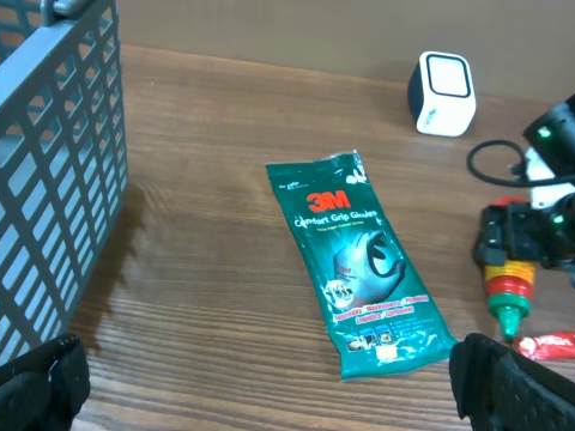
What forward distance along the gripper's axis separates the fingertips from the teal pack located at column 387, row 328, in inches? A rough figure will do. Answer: 9
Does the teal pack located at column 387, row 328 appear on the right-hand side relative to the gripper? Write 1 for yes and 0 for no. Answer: 1
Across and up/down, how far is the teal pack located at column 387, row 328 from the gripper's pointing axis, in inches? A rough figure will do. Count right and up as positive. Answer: 4, -8
